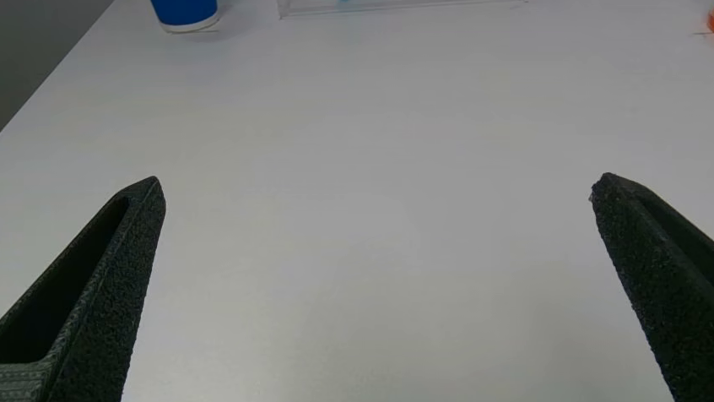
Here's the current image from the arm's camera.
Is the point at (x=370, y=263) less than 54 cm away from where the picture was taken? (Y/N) Y
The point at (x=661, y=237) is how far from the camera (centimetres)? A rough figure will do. 10 cm or so.
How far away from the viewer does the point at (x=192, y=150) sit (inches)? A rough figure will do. The depth is 15 in.
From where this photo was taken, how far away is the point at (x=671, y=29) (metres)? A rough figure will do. Estimated at 0.46 m.
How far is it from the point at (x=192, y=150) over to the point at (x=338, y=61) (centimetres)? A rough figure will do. That's roughly 15 cm.
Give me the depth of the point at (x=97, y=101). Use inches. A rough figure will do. The camera is 17 in from the point at (x=97, y=101).
